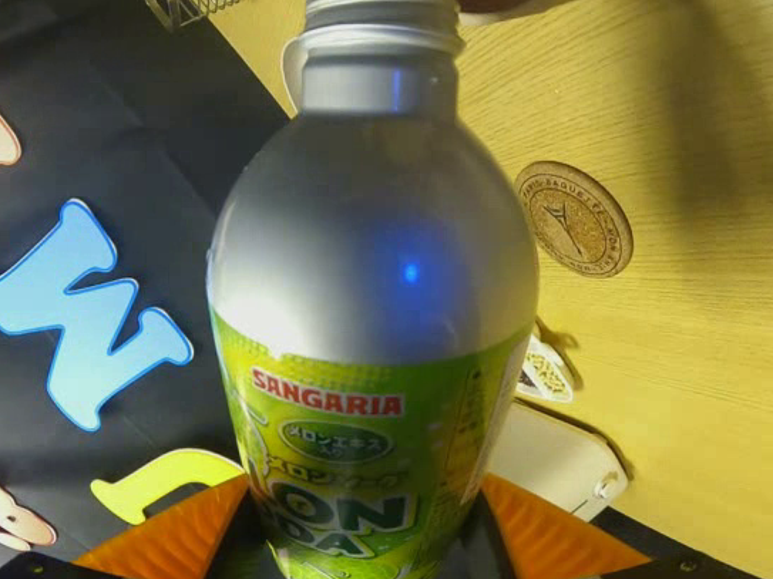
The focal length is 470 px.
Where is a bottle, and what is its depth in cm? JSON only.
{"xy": [373, 333], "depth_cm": 7.0}
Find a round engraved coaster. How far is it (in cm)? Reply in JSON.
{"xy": [574, 218], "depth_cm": 31.8}
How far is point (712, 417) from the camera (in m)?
0.312
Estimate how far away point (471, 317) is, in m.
0.073
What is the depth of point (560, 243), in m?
0.357
